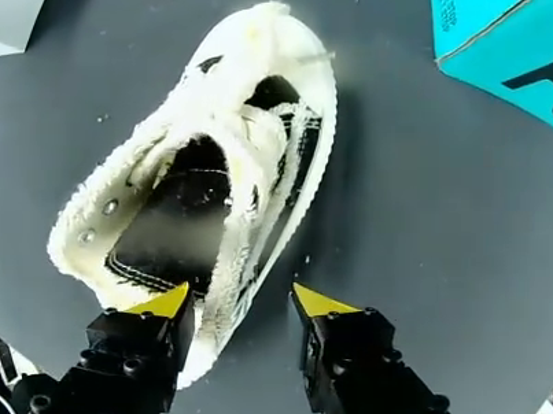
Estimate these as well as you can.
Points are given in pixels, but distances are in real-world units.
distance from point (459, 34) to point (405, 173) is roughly 105mm
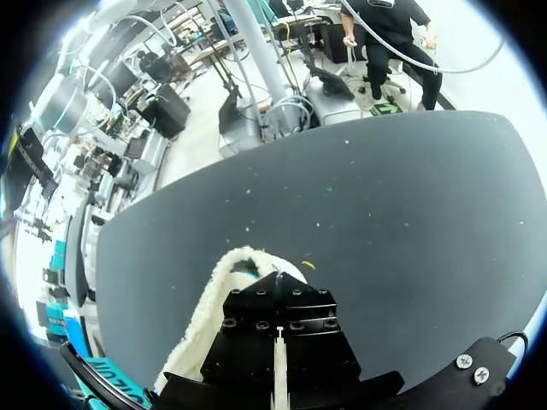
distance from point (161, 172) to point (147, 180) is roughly 172mm
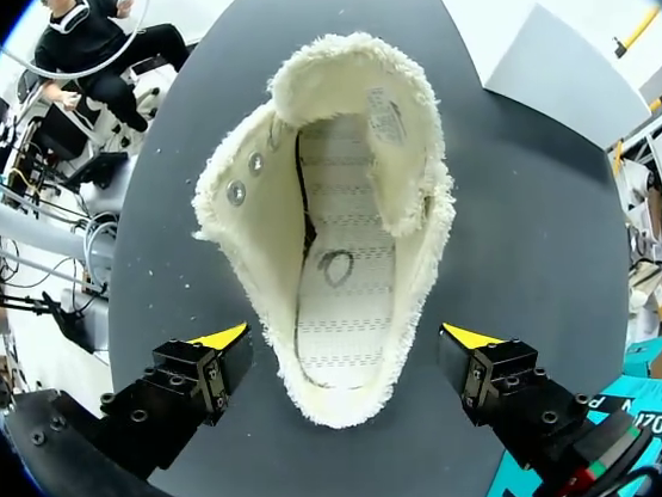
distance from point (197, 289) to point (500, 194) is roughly 271mm
